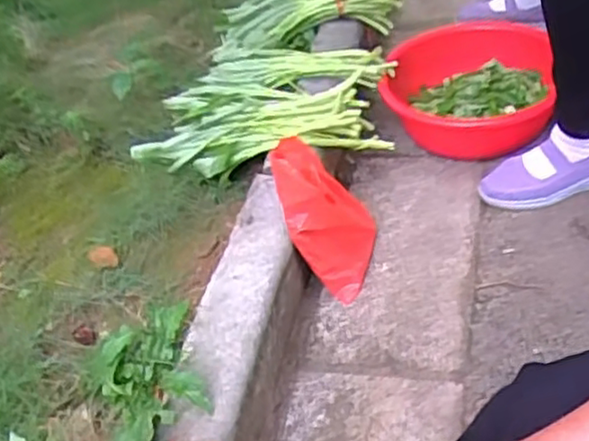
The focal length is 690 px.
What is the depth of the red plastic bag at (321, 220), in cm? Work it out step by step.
Opposite edges: (269, 153), (366, 272)
Physical size ≈ 23.4 cm
Apparent size = √((366 − 269)² + (272 − 153)²) = 154 px
Distance from the camera = focal length × physical size ÷ apparent size = 690 × 23.4 ÷ 154 = 104.8 cm
